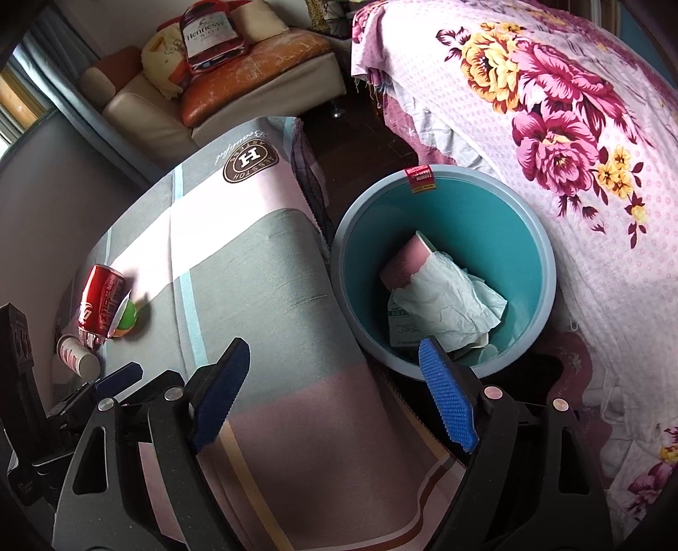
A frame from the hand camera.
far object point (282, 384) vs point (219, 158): point (219, 158)
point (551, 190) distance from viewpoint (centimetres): 22.5
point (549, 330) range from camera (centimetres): 32.7
